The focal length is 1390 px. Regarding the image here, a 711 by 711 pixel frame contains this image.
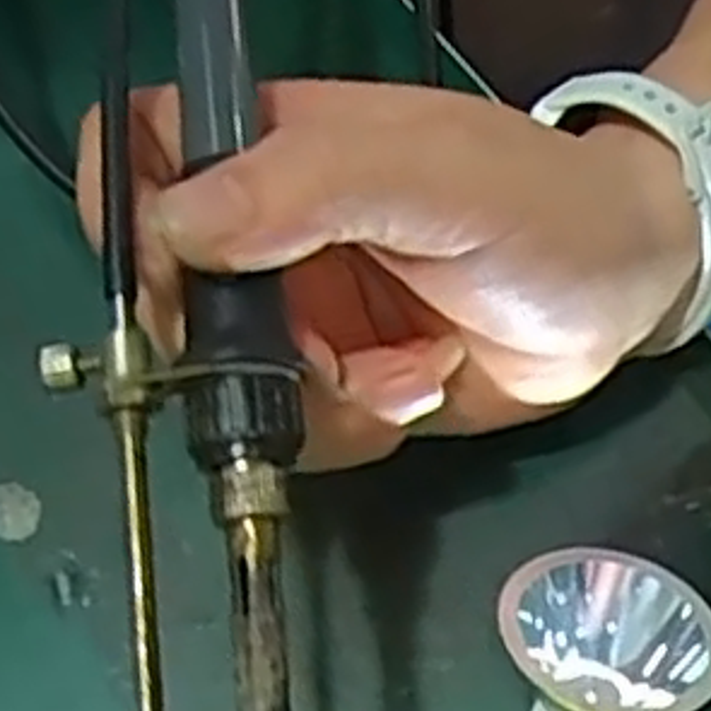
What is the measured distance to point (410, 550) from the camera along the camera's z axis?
0.310 meters

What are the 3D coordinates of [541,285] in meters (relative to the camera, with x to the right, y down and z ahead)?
(0.034, -0.013, 0.250)

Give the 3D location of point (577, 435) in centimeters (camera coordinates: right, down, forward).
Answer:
(5.1, 1.8, 31.8)

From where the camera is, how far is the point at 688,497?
309mm

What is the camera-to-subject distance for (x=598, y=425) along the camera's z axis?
319 mm

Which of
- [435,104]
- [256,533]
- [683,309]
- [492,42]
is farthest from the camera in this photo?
[492,42]

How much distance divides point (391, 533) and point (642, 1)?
2.424ft

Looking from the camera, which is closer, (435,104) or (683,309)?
(435,104)

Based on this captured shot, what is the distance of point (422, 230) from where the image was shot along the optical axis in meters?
0.238

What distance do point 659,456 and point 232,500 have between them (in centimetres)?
12.7

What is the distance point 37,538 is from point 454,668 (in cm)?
10.0

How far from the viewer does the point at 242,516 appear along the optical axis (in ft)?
0.735

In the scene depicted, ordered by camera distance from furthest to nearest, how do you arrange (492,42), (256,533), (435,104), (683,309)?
(492,42), (683,309), (435,104), (256,533)

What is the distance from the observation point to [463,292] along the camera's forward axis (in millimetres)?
252

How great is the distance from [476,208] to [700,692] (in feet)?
0.336

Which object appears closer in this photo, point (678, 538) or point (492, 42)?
point (678, 538)

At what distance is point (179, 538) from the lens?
320mm

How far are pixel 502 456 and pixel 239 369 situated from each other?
10.7cm

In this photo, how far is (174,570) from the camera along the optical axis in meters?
0.319

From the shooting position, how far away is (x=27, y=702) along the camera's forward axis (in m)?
0.305

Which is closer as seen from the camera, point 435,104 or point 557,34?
point 435,104

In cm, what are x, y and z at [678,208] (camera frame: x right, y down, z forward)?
(6.6, -3.0, 28.1)

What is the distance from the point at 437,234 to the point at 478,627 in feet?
0.340
